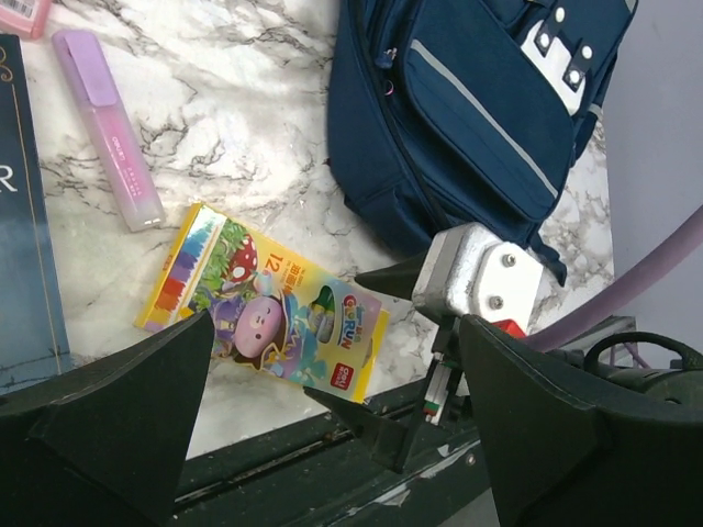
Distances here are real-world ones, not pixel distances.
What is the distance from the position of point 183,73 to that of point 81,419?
0.911ft

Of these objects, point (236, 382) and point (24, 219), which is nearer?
point (24, 219)

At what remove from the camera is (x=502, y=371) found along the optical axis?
0.352ft

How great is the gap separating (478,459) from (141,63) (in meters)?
0.487

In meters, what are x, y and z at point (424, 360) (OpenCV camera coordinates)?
(0.070, 0.093, 0.435)

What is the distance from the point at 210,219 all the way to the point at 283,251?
5.8cm

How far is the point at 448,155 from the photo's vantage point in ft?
1.214

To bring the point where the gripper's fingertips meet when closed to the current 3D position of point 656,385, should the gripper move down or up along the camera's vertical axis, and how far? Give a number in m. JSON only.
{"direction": "down", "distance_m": 0.025}

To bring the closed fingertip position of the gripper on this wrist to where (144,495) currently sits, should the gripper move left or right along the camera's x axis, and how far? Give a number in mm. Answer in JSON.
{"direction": "left", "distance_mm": 43}

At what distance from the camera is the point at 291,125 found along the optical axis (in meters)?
0.345

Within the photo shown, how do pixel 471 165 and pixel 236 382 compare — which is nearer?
pixel 236 382

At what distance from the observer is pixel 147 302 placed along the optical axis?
266mm

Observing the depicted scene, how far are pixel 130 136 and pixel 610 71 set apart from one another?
572 millimetres

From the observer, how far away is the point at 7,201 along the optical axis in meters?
0.212

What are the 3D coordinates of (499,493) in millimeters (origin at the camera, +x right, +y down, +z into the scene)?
(37, 58, 111)

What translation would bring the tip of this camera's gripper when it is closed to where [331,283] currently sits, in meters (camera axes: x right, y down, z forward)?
(-0.012, -0.007, 0.194)

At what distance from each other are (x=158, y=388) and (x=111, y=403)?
0.069ft

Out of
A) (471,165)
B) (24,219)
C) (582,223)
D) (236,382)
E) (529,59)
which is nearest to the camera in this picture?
(24,219)

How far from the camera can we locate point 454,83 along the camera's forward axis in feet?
1.208

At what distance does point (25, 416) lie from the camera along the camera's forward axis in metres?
0.065

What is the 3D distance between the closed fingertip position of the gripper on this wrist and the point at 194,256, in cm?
16.2

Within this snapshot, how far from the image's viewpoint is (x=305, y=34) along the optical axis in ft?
1.170

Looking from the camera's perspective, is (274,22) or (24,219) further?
(274,22)

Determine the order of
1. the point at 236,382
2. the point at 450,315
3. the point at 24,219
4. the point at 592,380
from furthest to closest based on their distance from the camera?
the point at 236,382, the point at 24,219, the point at 450,315, the point at 592,380

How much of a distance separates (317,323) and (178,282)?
11.0cm

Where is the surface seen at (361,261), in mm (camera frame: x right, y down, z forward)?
(6, -6, 388)

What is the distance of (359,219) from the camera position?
0.387 meters
